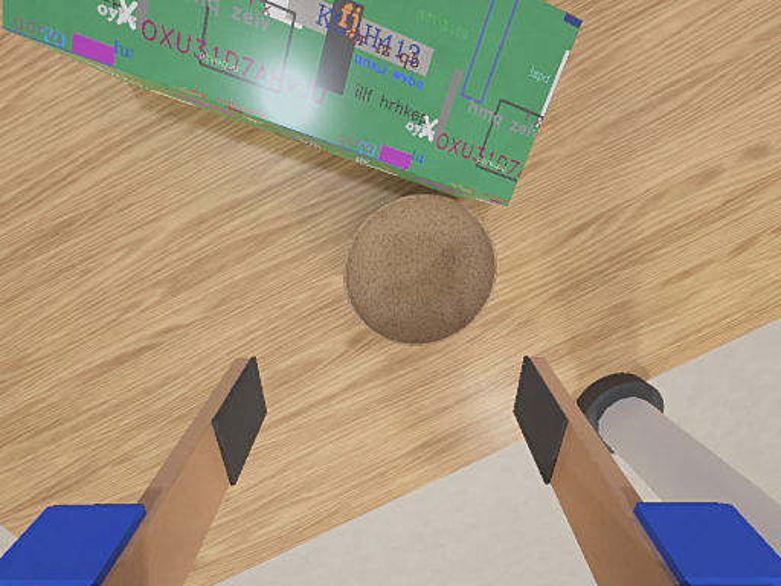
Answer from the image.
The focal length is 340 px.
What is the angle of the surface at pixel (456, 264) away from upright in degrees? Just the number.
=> 59
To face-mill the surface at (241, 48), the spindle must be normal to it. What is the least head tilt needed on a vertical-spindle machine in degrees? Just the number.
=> 0
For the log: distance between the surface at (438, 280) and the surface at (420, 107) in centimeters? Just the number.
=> 15
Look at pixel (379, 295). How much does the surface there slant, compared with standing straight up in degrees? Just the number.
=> 56
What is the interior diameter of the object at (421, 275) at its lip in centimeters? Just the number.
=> 11
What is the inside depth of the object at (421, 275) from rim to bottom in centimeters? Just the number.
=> 3
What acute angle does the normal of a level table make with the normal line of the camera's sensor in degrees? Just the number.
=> 19
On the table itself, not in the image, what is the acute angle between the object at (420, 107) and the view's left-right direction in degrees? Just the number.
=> 18
